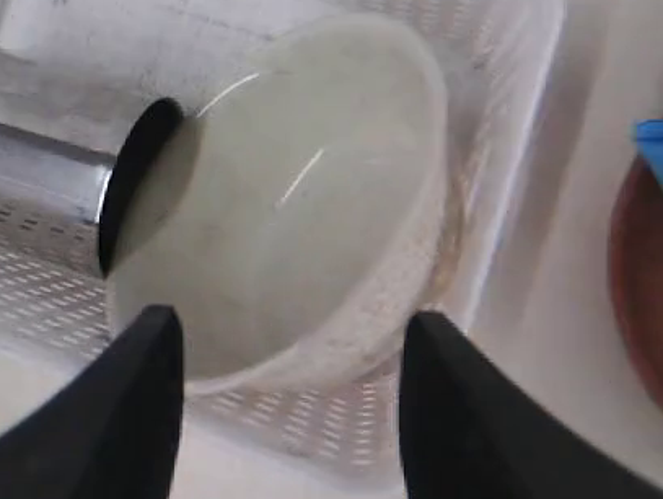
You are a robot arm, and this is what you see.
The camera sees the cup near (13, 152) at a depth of 23.9 cm.
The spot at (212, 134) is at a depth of 28.7 cm.
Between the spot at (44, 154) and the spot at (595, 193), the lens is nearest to the spot at (44, 154).
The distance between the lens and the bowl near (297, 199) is 28.9 cm.
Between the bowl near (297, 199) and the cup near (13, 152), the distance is 10.0 cm.
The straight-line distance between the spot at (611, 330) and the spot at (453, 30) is 11.3 cm.
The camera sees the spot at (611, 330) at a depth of 28.0 cm.
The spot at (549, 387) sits 28.3 cm from the camera.
